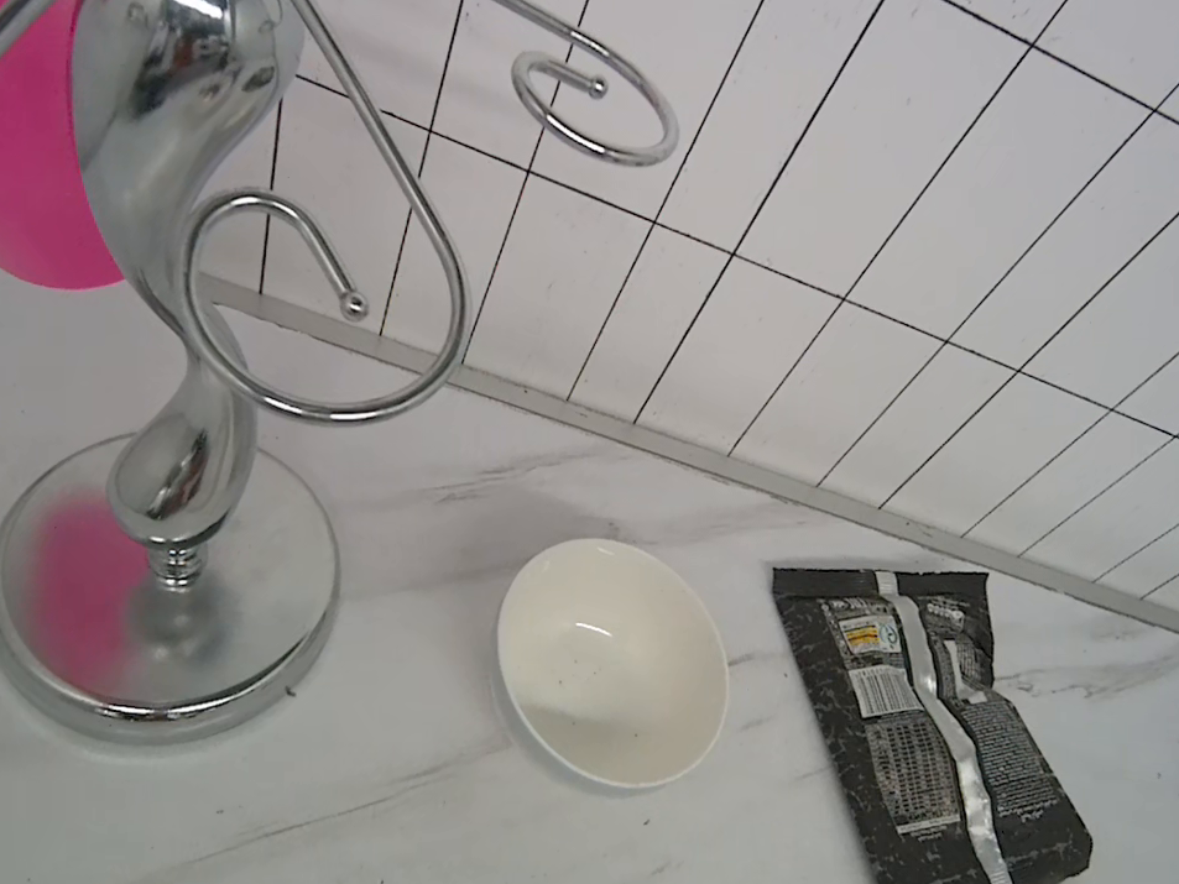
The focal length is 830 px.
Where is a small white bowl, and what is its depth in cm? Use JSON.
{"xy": [610, 643], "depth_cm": 44.3}
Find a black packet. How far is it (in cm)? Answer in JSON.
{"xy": [956, 859], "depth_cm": 46.3}
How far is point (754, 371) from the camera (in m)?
0.562
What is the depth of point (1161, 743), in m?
0.607
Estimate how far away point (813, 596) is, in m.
0.535
